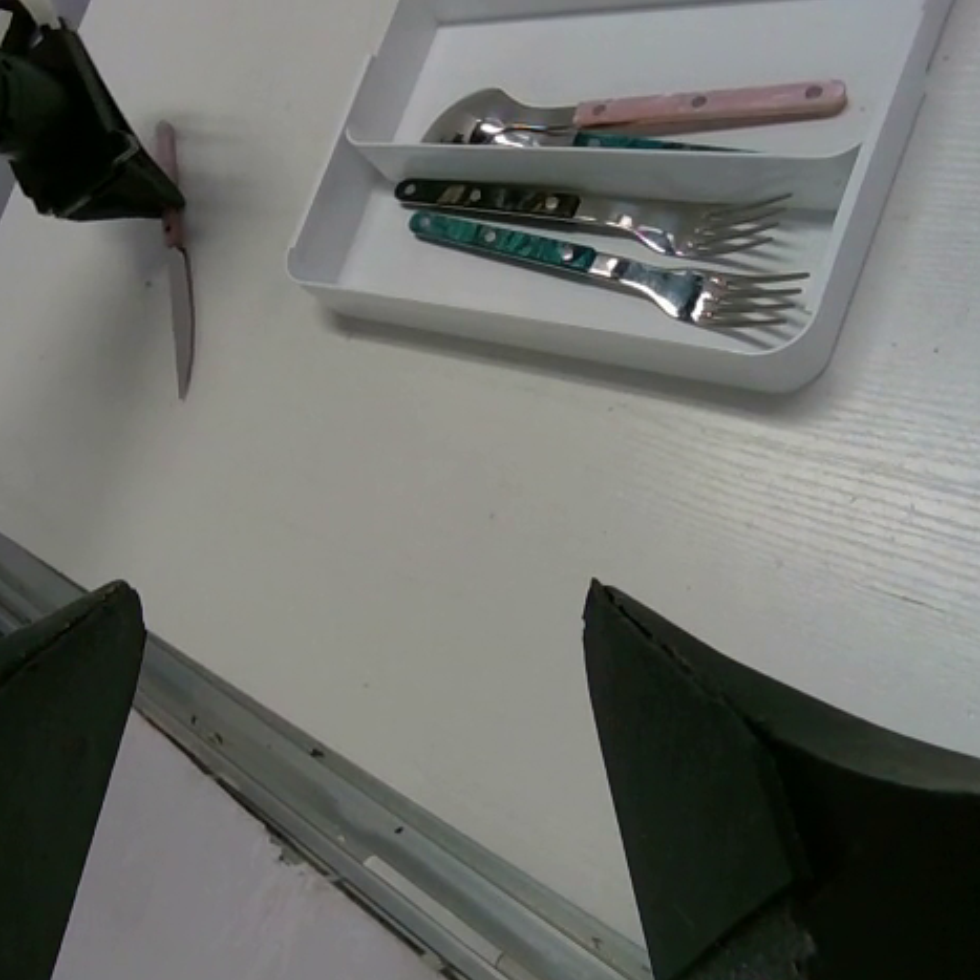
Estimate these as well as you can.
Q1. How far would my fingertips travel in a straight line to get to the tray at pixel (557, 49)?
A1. 38.5 centimetres

